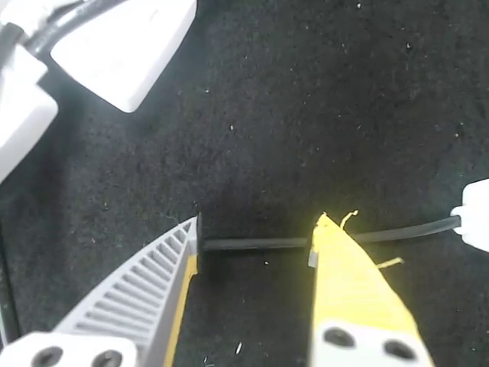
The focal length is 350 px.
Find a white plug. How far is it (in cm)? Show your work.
Position in the image: (472, 212)
Edges: (469, 184), (469, 244)
Size in the image = 244 - 184 = 60 px
Physical size ≈ 2.7 cm
Depth = focal length * physical size / size in the image = 350 * 2.7 / 60 = 15.8 cm
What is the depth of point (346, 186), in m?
0.151
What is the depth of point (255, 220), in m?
0.144
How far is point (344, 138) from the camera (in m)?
0.153
